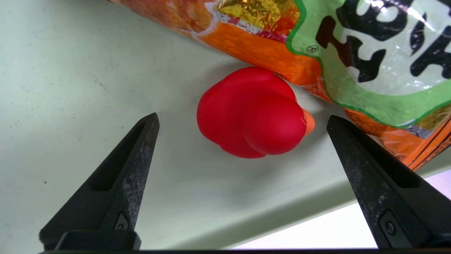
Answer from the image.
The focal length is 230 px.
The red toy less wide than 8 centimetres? Yes
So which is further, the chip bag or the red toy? The red toy
